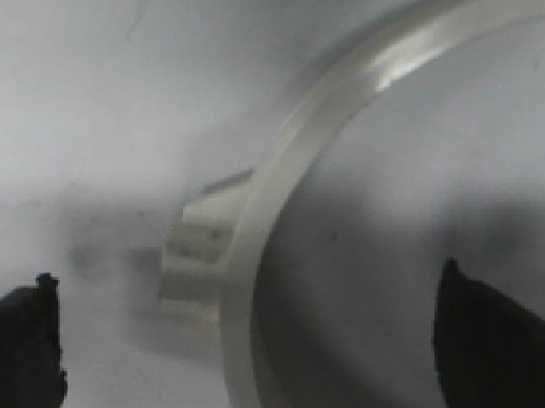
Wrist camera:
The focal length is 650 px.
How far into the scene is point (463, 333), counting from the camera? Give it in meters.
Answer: About 0.118 meters
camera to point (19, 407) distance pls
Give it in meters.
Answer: About 0.104 meters
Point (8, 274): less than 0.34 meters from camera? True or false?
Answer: True
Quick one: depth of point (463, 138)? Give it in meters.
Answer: About 0.128 meters
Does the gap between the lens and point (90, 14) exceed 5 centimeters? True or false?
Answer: True
